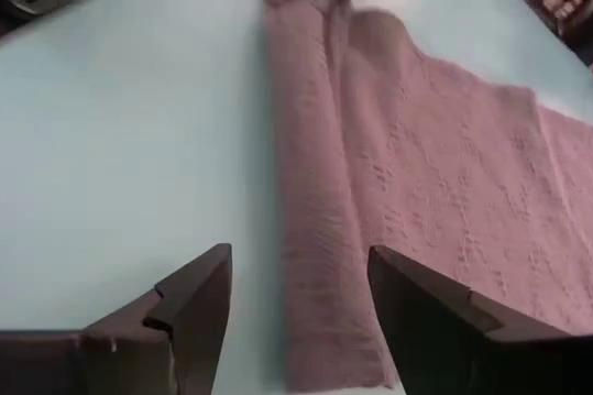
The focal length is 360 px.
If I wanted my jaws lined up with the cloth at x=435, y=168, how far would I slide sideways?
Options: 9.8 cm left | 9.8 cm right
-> 9.8 cm right
